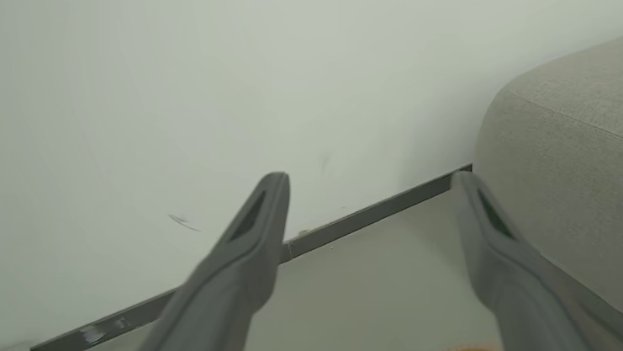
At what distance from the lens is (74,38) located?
1.973 ft

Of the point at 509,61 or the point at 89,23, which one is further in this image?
the point at 509,61

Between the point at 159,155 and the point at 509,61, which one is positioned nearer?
the point at 159,155

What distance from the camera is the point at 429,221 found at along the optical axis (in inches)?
36.13

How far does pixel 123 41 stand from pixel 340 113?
37.2 cm

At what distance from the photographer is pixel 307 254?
35.70 inches

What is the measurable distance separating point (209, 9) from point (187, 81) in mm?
116

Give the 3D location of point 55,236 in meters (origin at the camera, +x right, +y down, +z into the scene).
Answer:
(-0.404, 0.097, 0.717)

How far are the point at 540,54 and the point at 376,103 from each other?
438 mm

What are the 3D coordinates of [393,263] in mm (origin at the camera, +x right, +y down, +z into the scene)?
(169, 181, 837)

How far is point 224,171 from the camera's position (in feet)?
2.504

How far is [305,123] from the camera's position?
2.535 feet

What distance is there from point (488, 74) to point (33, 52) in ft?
2.675

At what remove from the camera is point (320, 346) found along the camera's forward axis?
2.342 ft

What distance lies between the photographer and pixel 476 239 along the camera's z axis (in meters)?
0.083

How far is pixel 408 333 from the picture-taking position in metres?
0.697

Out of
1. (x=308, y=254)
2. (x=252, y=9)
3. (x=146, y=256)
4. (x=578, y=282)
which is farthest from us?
(x=308, y=254)

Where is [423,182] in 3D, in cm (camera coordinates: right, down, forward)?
(26.5, 1.7, 94.3)

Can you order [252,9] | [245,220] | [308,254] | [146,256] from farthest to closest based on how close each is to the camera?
1. [308,254]
2. [146,256]
3. [252,9]
4. [245,220]

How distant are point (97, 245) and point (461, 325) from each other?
634 mm

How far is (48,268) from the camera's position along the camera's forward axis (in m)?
0.737

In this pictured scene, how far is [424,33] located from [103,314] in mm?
794
